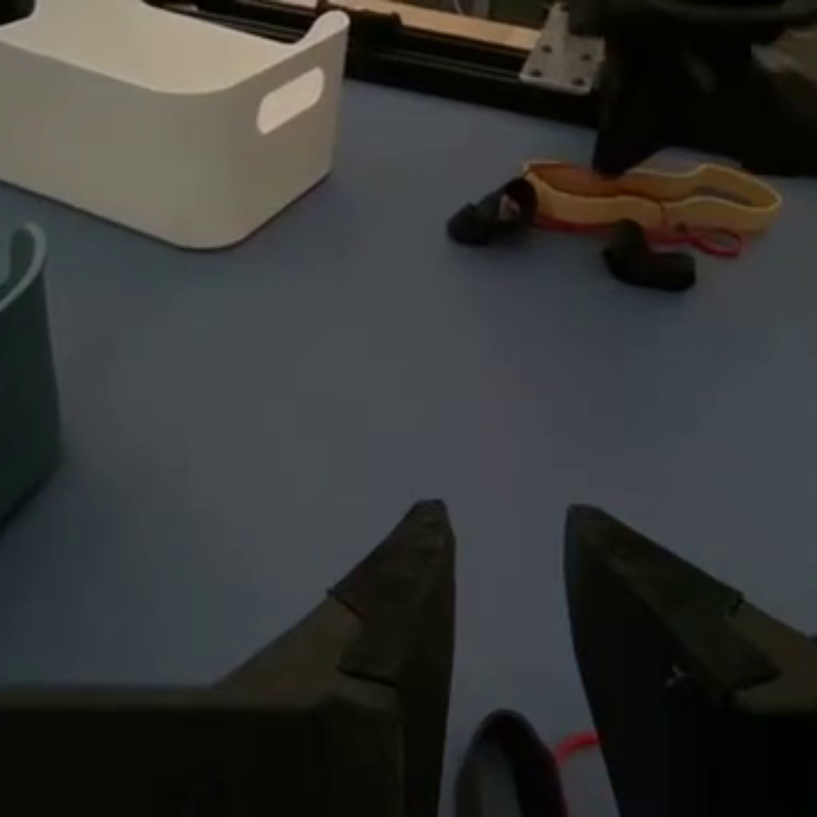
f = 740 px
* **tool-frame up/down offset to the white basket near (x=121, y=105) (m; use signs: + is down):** -0.073
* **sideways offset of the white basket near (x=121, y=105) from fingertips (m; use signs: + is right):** -0.148
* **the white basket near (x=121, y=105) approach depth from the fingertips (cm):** 23.6
